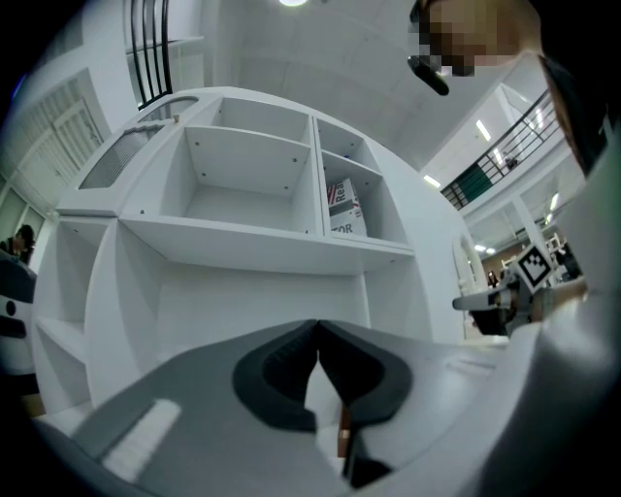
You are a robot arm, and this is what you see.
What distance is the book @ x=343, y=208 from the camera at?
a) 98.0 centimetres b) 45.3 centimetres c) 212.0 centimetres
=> b)
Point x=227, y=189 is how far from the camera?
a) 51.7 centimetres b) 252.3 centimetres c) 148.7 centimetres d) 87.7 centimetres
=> a)
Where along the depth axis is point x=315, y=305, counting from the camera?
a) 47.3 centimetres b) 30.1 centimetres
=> a)
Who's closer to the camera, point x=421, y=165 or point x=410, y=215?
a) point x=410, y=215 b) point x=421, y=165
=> a)
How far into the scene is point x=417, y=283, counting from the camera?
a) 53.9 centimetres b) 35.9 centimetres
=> b)
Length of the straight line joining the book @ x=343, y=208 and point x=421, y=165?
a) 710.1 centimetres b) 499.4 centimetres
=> b)
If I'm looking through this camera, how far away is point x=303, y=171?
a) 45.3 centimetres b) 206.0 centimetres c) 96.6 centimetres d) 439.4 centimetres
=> a)
